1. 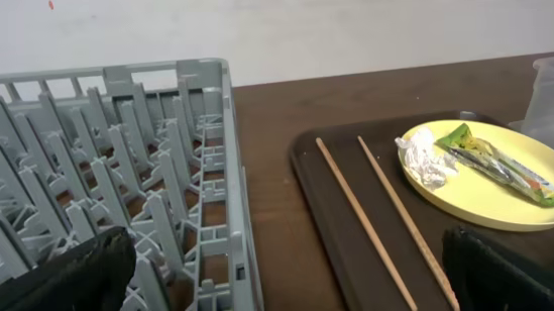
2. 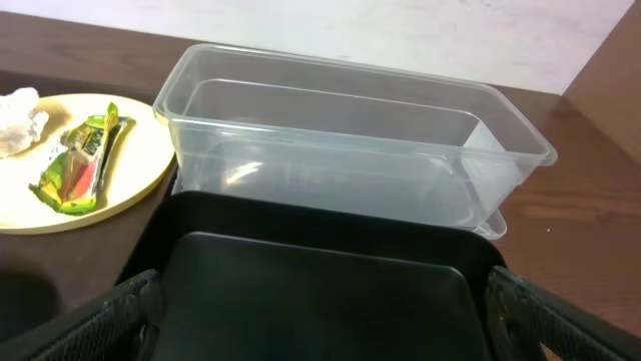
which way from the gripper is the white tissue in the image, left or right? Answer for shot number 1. Right
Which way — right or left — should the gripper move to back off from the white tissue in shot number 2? Right
